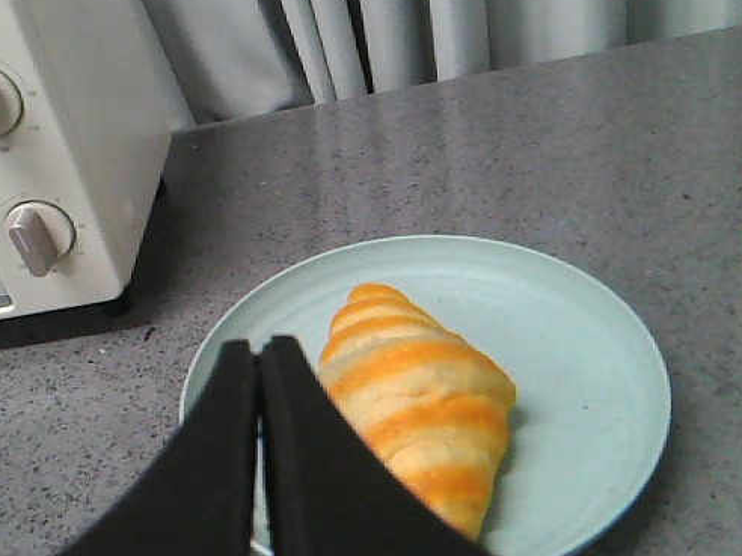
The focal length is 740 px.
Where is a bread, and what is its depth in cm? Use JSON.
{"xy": [424, 398], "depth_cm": 27.4}
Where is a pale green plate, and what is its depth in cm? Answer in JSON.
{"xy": [585, 365], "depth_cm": 32.2}
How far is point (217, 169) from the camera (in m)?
0.589
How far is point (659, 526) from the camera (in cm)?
25.9
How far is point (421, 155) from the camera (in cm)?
53.6
